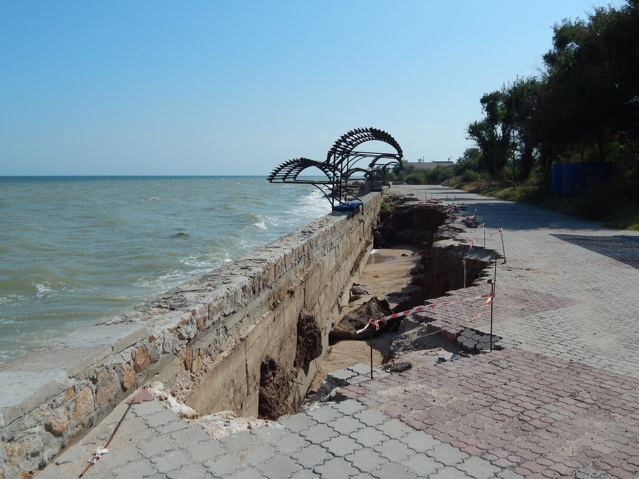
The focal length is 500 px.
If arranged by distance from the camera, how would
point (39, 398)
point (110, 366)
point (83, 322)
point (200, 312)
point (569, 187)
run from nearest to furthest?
point (39, 398), point (110, 366), point (200, 312), point (83, 322), point (569, 187)

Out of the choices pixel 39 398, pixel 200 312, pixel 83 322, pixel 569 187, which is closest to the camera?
pixel 39 398

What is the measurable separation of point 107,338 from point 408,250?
1706cm

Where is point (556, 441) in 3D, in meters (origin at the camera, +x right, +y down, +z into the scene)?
(1.55, 1.33, 3.29)

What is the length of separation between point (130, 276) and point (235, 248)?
5677 millimetres

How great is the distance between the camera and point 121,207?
37346mm

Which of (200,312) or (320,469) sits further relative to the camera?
(200,312)

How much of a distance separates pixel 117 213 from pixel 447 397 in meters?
30.3

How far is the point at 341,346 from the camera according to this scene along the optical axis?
29.0ft

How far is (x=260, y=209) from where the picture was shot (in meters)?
39.3

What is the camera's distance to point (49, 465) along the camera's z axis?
273 centimetres

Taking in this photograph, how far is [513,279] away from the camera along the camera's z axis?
818 centimetres

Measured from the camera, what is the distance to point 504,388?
410 cm

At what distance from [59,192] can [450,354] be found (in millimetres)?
62496

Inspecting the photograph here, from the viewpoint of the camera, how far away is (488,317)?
604cm

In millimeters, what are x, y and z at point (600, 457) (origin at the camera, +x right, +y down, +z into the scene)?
(1738, 1352, 3113)

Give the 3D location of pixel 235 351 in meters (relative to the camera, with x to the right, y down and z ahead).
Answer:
(-0.85, 1.13, 5.05)

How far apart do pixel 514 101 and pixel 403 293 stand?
27.6 m

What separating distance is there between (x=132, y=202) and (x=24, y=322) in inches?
1426

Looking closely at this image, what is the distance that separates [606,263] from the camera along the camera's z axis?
955 cm

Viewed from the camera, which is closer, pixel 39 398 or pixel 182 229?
pixel 39 398

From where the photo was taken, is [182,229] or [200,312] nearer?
[200,312]

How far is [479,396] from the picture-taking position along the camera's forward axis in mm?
3964
